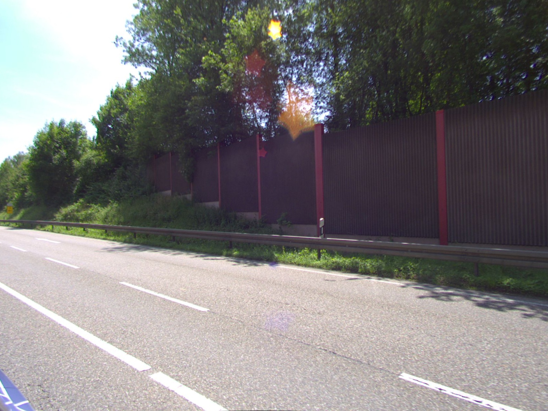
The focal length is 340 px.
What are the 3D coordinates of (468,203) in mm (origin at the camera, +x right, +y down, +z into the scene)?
(5050, -46, 9029)

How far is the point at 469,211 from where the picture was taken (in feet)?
29.6

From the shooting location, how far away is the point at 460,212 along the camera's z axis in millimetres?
9152

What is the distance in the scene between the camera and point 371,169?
10.8 meters

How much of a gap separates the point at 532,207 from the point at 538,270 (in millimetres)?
1410

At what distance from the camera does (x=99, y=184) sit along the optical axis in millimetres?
33907

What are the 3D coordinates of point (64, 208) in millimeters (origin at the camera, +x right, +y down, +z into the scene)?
(-20455, 295, 32835)

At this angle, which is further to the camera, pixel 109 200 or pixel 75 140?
pixel 75 140

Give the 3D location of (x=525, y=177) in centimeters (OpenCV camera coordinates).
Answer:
(592, -65, 824)

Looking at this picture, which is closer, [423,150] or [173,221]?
[423,150]

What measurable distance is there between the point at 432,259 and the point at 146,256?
8.58 meters

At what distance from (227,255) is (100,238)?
37.1 ft

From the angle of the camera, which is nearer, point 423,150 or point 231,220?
point 423,150

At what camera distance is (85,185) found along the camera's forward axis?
36.7 meters

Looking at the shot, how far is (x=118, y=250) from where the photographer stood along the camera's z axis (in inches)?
520

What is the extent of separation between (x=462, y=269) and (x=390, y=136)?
4369 mm

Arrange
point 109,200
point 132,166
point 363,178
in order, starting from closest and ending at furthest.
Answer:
point 363,178
point 109,200
point 132,166

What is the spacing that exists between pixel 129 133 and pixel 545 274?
1168 inches

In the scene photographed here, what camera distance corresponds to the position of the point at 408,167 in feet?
32.8

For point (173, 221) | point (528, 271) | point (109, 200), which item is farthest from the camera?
point (109, 200)

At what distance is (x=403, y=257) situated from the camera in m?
8.76

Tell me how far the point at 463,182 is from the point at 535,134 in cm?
180

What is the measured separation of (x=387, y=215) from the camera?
10509 millimetres
